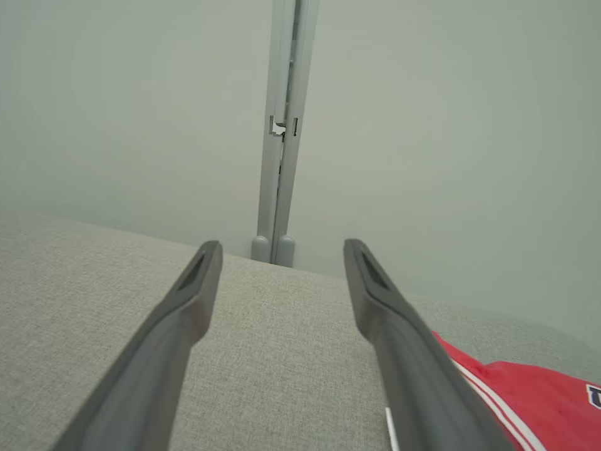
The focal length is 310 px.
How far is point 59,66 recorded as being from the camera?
57.5 cm

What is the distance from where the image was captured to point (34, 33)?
55.3cm

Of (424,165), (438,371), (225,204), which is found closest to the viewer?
(438,371)

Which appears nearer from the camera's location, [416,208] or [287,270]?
[287,270]

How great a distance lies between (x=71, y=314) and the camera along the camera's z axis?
238 millimetres

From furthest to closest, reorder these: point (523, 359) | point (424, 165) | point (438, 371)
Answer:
point (424, 165) > point (523, 359) > point (438, 371)

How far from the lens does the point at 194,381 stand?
0.21m

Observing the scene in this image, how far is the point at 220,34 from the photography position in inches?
20.70

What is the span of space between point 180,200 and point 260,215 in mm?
187

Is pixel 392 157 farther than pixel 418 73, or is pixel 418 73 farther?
pixel 392 157

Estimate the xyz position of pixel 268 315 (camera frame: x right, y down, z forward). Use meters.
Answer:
(-0.030, 0.084, 0.284)

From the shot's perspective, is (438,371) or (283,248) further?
(283,248)

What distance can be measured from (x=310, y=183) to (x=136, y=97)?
394 mm

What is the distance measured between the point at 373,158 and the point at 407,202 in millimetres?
113

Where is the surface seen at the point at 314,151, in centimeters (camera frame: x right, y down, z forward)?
(2.7, -14.5, 61.0)

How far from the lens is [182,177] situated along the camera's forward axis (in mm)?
647

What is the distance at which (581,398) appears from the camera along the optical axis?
22.8cm

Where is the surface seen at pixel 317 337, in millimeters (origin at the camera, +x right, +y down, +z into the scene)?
(14, 97, 270)

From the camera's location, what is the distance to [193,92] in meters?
0.57

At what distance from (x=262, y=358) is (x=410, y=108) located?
19.68 inches

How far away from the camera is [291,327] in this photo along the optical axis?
0.899 ft

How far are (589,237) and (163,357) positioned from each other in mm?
802

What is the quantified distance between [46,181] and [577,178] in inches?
44.41
